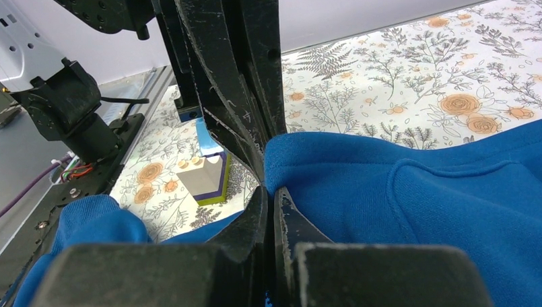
### Looking at this photo, what's the depth of the point at 449,138 (millimetres)? No need to be exact. Don't use digits.
Three hundred one millimetres

### Which has the larger distance to the camera, the point at 505,124 or the point at 402,47?
The point at 402,47

### Tell me the distance between the camera and the point at 363,96. Use millimetres. No need to be exact. Don't use digits.
Three hundred ninety-three millimetres

